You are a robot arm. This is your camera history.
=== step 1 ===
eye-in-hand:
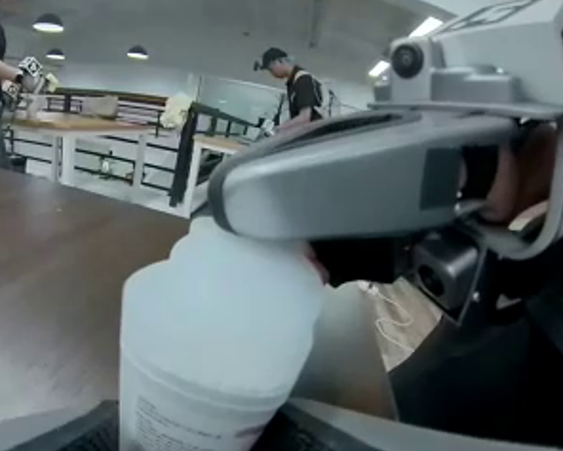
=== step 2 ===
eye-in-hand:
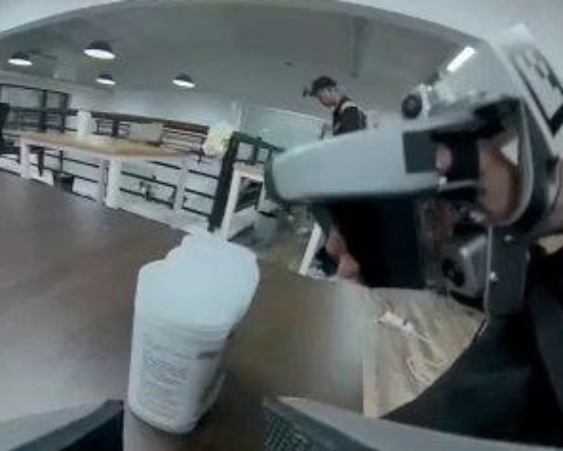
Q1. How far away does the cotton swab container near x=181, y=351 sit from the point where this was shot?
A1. Maybe 96 mm.

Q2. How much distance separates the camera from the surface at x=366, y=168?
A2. Roughly 132 mm from the viewpoint.

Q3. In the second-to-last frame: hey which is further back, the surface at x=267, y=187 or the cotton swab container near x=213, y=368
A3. That's the surface at x=267, y=187.

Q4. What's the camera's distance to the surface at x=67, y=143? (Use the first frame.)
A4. Estimated at 1222 mm.

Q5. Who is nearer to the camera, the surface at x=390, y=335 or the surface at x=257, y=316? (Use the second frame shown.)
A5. The surface at x=257, y=316 is the nearer one.

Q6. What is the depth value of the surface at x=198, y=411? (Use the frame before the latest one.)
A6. Approximately 61 mm.

